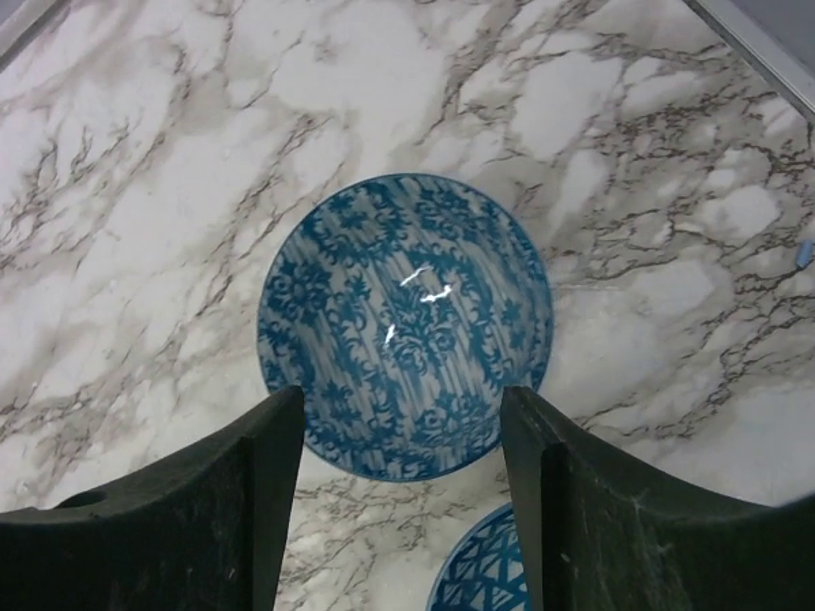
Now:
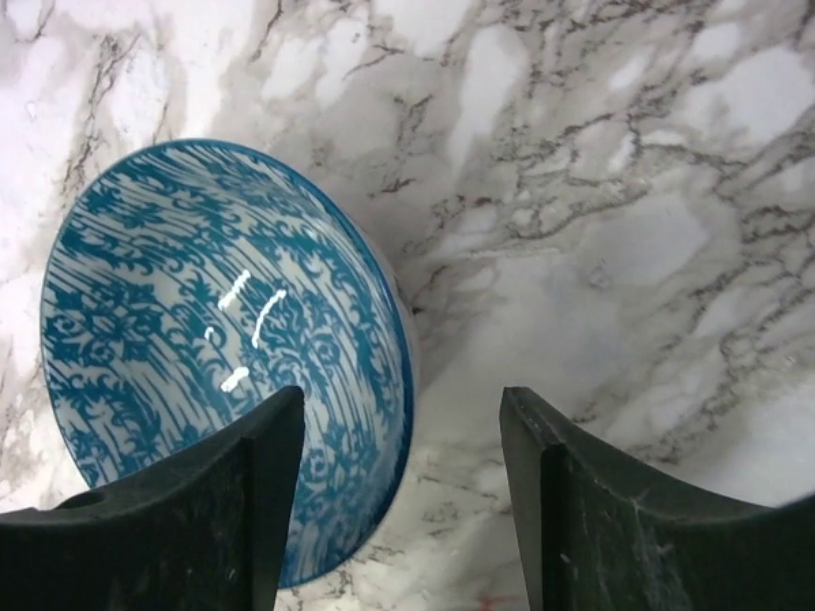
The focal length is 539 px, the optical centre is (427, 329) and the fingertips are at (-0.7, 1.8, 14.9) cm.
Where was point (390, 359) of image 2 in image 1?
[501, 344]
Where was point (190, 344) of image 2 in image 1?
[340, 323]
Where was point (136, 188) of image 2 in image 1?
[365, 200]
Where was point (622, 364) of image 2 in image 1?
[656, 366]
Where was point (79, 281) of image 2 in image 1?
[298, 256]
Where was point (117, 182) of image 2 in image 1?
[357, 193]
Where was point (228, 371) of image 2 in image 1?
[362, 348]
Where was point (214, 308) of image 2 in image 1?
[363, 301]
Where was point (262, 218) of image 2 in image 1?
[423, 239]
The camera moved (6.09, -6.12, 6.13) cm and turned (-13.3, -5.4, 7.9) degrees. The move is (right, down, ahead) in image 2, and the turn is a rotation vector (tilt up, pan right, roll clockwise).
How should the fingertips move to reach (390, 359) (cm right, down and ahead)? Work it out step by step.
Same point in image 1: (501, 344)
Lens distortion: small
Without the rotation = (501, 344) rotated by (13.3, 5.4, -7.9) degrees = (549, 202)
Disparity in x = 549 - 390 = 159 px
Pixels from centre = 549 - 427 = 122 px
Depth = (focal length * move right - pixels from centre * move ahead) / disparity = (539 * 6.09 - 122 * 6.13) / 159 = (3282.51 - 747.86) / 159 = 2534.65 / 159 = 15.9 cm
Right of the camera = (x - centre x) * depth / focal length = (390 - 427) * 15.9 / 539 = -1.1 cm
Down from the camera = (y - centre y) * depth / focal length = (359 - 329) * 15.9 / 539 = 0.9 cm
From the fingertips = (right, down, depth) - fingertips = (-1.1, 0.9, 15.9) - (-0.7, 1.8, 14.9) = (-0.4, -0.9, 1.0) cm
Would the fingertips close on that exact spot? maybe
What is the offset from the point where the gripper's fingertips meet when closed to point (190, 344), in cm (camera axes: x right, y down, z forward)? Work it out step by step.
Same point in image 1: (340, 323)
Lens distortion: small
Without the rotation = (340, 323) rotated by (13.3, 5.4, -7.9) degrees = (381, 205)
Disparity in x = 381 - 190 = 191 px
Pixels from centre = 381 - 427 = -46 px
Depth = (focal length * move right - pixels from centre * move ahead) / disparity = (539 * 6.09 - (-46) * 6.13) / 191 = (3282.51 - (-281.98)) / 191 = 3564.49 / 191 = 18.7 cm
Right of the camera = (x - centre x) * depth / focal length = (190 - 427) * 18.7 / 539 = -8.2 cm
Down from the camera = (y - centre y) * depth / focal length = (344 - 329) * 18.7 / 539 = 0.5 cm
From the fingertips = (right, down, depth) - fingertips = (-8.2, 0.5, 18.7) - (-0.7, 1.8, 14.9) = (-7.5, -1.3, 3.8) cm
Would the fingertips close on that exact spot? no
